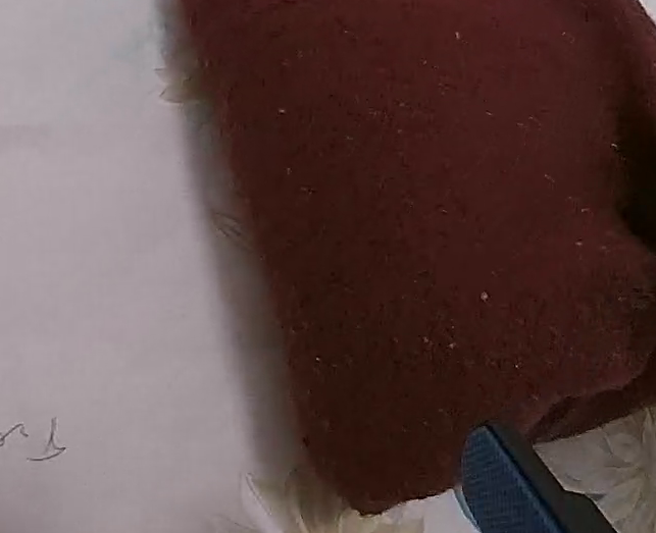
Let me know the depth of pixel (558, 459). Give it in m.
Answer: Roughly 0.266 m.
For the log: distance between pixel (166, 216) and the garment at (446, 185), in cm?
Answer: About 10.3 cm, straight-line.
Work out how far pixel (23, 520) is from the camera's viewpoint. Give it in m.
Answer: It's 0.178 m away.
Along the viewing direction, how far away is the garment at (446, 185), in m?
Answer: Estimated at 0.208 m.
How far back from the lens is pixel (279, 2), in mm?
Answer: Roughly 223 mm from the viewpoint.
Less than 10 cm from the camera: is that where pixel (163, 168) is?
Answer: no
